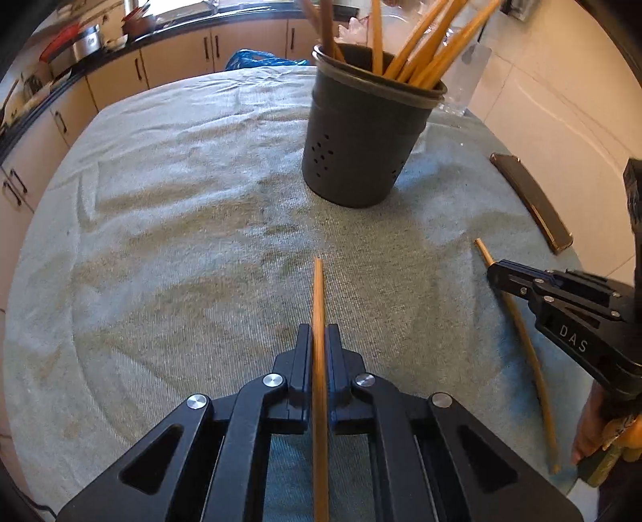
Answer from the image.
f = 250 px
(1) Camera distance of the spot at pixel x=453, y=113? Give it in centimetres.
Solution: 31.3 centimetres.
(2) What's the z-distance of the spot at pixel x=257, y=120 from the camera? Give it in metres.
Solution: 0.221 metres.
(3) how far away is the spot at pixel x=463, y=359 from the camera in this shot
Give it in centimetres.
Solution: 13.1 centimetres.
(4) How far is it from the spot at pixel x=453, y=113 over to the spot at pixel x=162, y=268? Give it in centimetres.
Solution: 45.8 centimetres.
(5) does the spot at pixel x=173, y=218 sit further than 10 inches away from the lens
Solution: No.
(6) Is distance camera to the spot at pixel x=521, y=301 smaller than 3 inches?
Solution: No.
